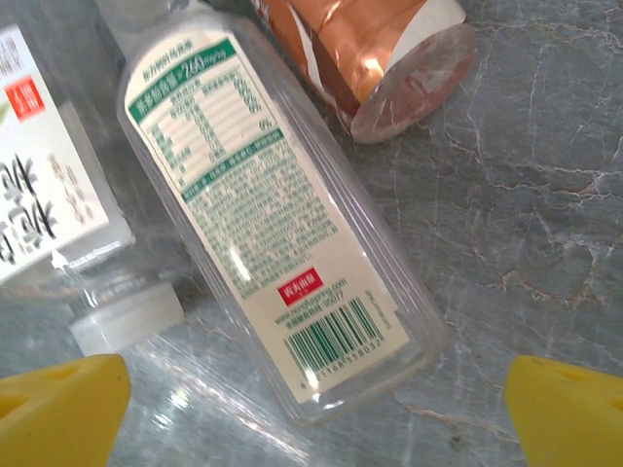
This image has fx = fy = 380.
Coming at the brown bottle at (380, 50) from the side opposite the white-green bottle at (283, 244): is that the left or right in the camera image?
right
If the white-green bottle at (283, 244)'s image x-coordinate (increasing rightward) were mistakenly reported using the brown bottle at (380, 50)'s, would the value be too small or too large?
too large
